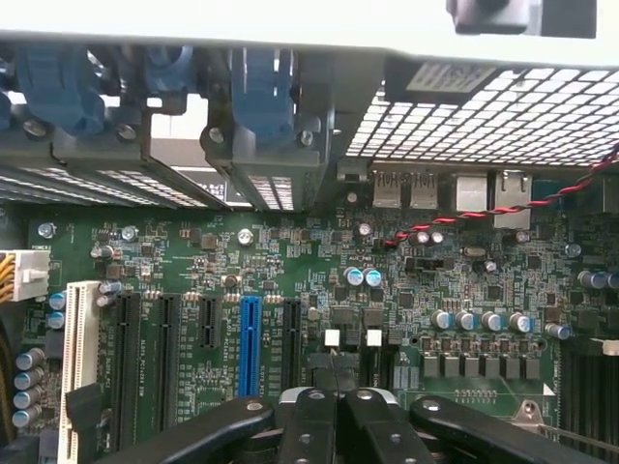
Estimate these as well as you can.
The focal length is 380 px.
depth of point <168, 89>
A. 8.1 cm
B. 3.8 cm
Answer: A. 8.1 cm
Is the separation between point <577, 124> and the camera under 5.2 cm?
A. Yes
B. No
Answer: B. No
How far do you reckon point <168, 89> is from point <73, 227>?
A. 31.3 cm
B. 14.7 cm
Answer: B. 14.7 cm
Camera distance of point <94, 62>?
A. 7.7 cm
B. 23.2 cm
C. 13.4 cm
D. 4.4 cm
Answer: A. 7.7 cm
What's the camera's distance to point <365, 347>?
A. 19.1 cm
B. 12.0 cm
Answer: A. 19.1 cm
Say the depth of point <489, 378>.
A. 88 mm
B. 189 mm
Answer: B. 189 mm
